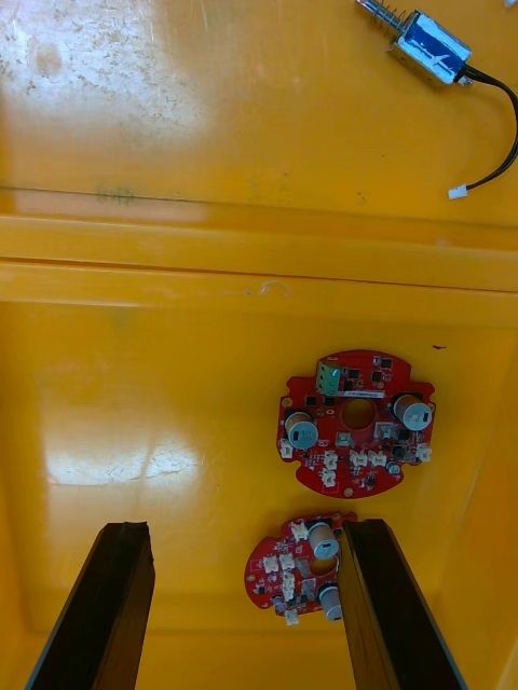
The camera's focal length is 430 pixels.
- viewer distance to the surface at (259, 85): 19 centimeters.
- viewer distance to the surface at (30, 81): 19 centimeters.
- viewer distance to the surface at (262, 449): 26 centimeters.
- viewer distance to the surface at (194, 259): 15 centimeters.
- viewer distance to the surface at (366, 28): 18 centimeters.
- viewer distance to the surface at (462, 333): 24 centimeters.
